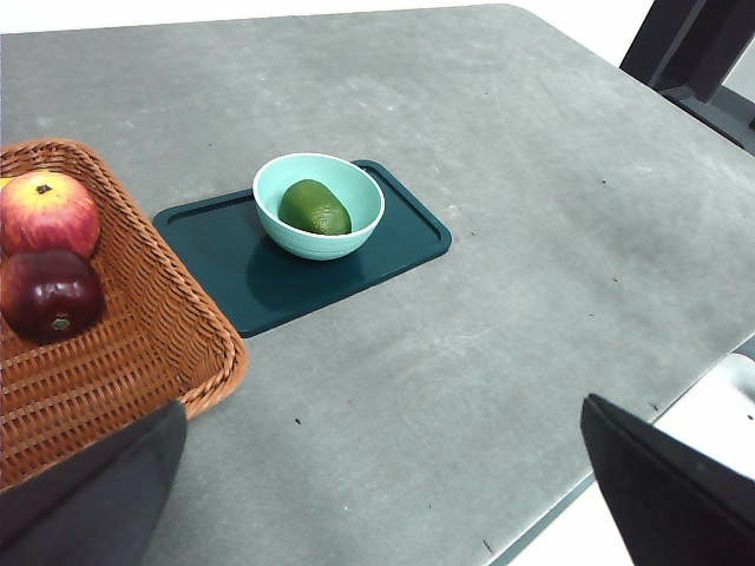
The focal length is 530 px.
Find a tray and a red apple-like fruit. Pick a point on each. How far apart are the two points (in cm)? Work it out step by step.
Tray: pixel (263, 285), depth ≈ 47.7 cm
Red apple-like fruit: pixel (51, 289), depth ≈ 35.7 cm
Difference across the image ≈ 11.3 cm
Depth difference = 47.7 − 35.7 = 12.0 cm
Total distance = √(difference across the image² + depth difference²) = √(11.3² + 12.0²) = 16.5 cm
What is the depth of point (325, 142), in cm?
65.6
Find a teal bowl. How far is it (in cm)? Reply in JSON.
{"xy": [358, 191], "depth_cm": 53.3}
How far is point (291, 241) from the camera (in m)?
0.473
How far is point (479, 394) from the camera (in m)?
0.453
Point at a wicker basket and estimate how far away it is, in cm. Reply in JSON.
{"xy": [163, 344], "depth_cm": 40.1}
